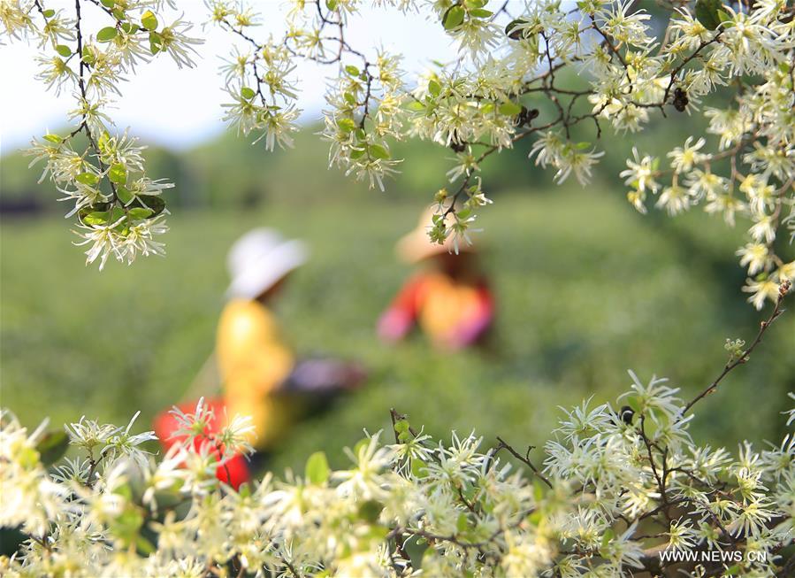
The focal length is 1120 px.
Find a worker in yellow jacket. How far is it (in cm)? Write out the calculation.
Pixel: (263, 342)
Edges: (251, 232), (278, 439)
Size in the image = sqrt((278 - 251)^2 + (439 - 232)^2) = 209 px
Real size: about 82.1 cm
Depth = focal length * real size / size in the image = 1120 * 82.1 / 209 = 440.0 cm
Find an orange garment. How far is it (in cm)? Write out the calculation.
Pixel: (253, 368)
Edges: (240, 299), (269, 444)
Size in the image = sqrt((269 - 240)^2 + (444 - 299)^2) = 148 px
Real size: about 57.0 cm
Depth = focal length * real size / size in the image = 1120 * 57.0 / 148 = 431.4 cm
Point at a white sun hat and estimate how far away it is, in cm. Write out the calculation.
Pixel: (262, 262)
Edges: (226, 289), (297, 240)
Size in the image = sqrt((297 - 226)^2 + (289 - 240)^2) = 86 px
Real size: about 36.5 cm
Depth = focal length * real size / size in the image = 1120 * 36.5 / 86 = 475.3 cm
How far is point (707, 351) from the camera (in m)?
4.765
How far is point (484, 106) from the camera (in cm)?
227.7
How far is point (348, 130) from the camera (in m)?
2.285
